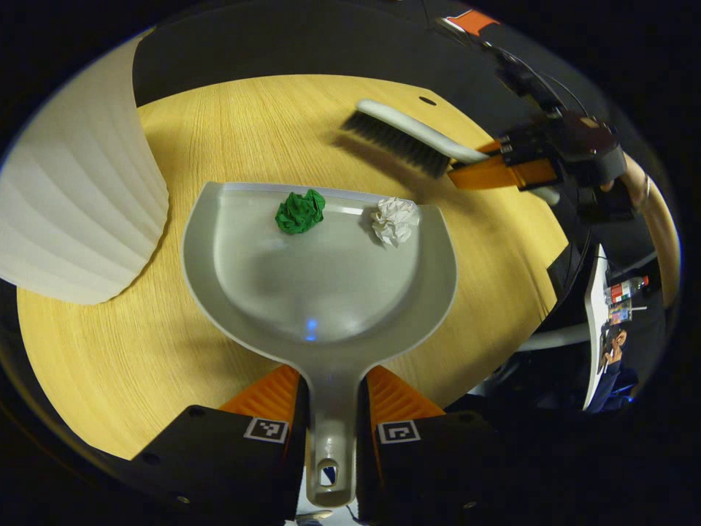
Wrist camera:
**Question:** Which has the lower depth value, the counter seen at (505,241) or the dustpan seen at (319,292)?
A. the dustpan
B. the counter
**Answer:** A

**Question:** Depth difference? the point at (519,257) vs. the point at (226,300).
A. 118.2 cm
B. 29.8 cm
C. 14.9 cm
D. 59.3 cm
**Answer:** C

**Question:** The point at (464,361) is it farther from camera than the green wad seen at (300,211)?
A. No
B. Yes
**Answer:** B

**Question:** Depth of the point at (453,342) from the viewer?
A. 20.4 cm
B. 42.2 cm
C. 9.9 cm
**Answer:** A

